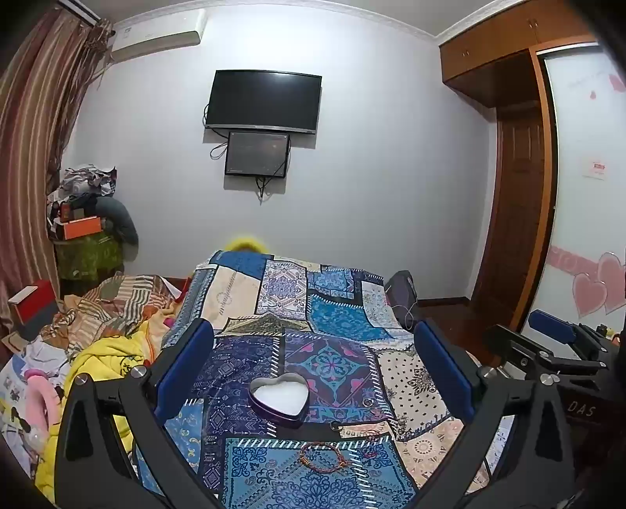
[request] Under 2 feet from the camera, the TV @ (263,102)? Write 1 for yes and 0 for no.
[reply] 0
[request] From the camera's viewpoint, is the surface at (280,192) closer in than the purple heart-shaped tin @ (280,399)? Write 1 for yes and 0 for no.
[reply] 0
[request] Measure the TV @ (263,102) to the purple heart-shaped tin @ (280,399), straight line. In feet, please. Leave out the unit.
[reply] 5.2
